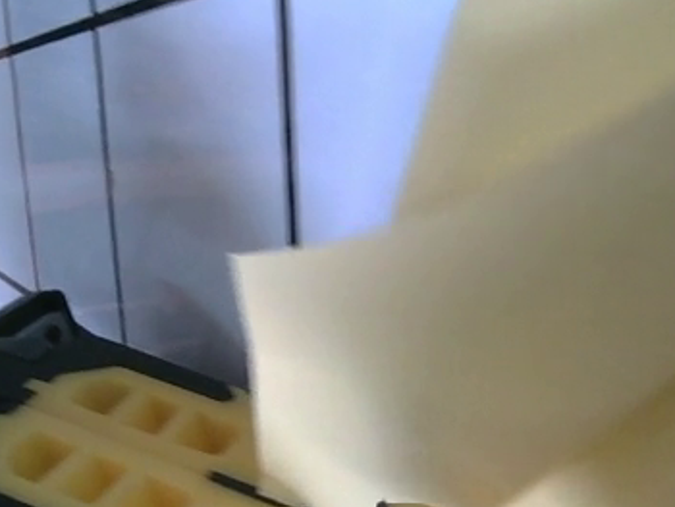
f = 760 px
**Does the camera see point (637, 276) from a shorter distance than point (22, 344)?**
Yes.

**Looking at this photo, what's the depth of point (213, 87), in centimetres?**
16.2

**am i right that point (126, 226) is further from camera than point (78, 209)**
No.

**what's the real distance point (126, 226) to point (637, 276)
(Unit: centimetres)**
16.2

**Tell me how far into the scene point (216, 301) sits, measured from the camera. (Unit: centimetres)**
17.5

